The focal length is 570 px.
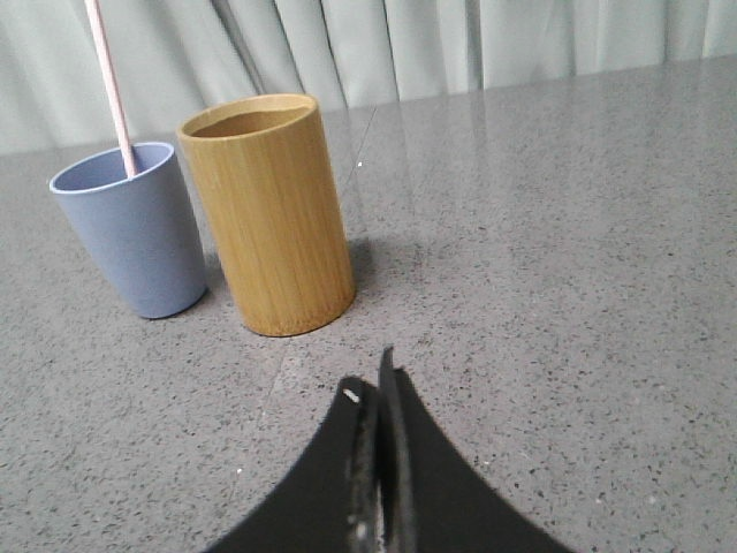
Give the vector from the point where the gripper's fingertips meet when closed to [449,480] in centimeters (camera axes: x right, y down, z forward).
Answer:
(0.8, -0.3, -4.1)

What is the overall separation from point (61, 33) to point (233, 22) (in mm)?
243

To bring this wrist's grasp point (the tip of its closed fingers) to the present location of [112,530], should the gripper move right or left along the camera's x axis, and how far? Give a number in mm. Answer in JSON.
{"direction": "left", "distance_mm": 117}

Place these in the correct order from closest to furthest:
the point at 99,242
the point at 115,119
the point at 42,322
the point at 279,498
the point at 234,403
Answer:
the point at 279,498, the point at 234,403, the point at 99,242, the point at 115,119, the point at 42,322

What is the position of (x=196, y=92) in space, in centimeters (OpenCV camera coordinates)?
(-23.4, -23.7, 79.3)

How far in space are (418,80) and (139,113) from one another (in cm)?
39.7

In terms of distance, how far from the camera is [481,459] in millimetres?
256

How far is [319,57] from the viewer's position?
2.409ft

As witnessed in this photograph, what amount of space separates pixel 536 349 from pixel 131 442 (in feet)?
0.73

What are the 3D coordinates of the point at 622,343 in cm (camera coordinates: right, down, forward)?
(13.7, 4.3, 30.3)

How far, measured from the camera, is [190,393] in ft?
1.08

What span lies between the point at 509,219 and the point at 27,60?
72.3 centimetres

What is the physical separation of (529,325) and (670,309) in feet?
0.25

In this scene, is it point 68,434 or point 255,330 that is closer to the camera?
point 68,434

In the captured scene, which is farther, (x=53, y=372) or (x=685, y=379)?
(x=53, y=372)

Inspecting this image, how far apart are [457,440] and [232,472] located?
10.9 cm

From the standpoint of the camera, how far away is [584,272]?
36.3cm

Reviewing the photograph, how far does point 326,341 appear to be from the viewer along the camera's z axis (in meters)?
0.35

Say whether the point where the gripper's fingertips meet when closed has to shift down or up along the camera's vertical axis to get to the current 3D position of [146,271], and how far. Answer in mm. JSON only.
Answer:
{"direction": "up", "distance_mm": 27}

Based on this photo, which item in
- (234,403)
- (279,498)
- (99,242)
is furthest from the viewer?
(99,242)

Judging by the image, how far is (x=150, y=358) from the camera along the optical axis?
1.192ft

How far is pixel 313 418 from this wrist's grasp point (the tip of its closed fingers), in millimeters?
187

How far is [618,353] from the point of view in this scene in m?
0.30

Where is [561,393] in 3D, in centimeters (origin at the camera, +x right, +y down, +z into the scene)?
(9.7, 6.4, 28.0)

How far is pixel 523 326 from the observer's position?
1.073 ft

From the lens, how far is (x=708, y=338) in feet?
0.97

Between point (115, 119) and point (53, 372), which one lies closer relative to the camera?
point (53, 372)
